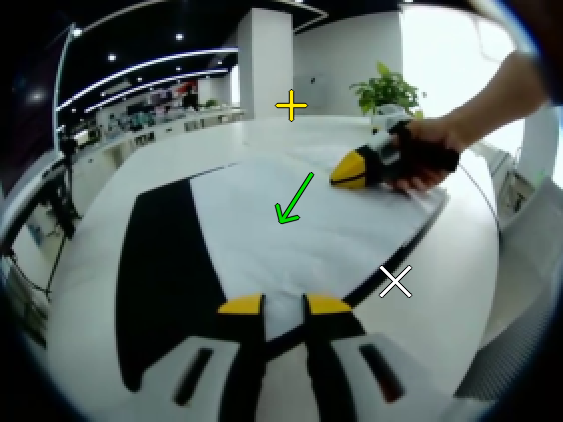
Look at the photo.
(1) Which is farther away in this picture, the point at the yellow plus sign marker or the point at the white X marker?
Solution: I'd go with the point at the yellow plus sign marker.
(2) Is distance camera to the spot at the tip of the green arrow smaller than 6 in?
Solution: No
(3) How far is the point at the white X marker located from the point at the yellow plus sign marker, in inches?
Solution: 126.7 in
